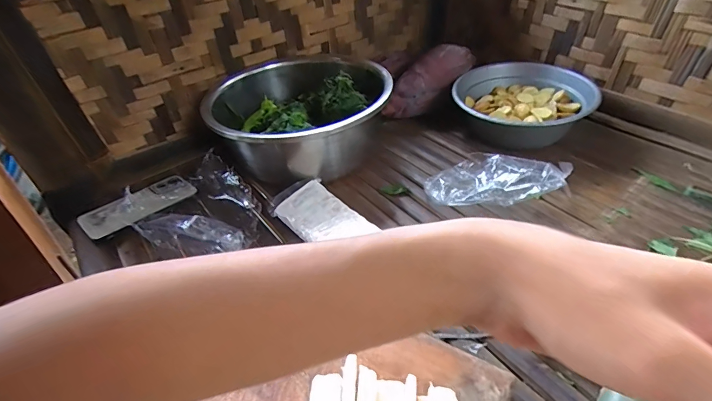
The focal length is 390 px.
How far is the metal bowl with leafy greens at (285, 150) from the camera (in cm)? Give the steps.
Edge pixels: (199, 109), (391, 93)
True size ≈ 34.0 cm
Size in the image = √((391 - 199)² + (109 - 93)²) = 193 px
Depth = focal length × true size / size in the image = 390 × 34.0 / 193 = 68.7 cm
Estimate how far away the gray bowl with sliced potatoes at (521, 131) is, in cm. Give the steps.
Edge pixels: (450, 95), (601, 95)
True size ≈ 28.4 cm
Size in the image = 601 - 450 = 151 px
Depth = focal length × true size / size in the image = 390 × 28.4 / 151 = 73.4 cm
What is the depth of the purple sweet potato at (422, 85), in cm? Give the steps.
Edge pixels: (381, 113), (474, 56)
True size ≈ 21.7 cm
Size in the image = √((474 - 381)² + (113 - 56)²) = 109 px
Depth = focal length × true size / size in the image = 390 × 21.7 / 109 = 77.6 cm
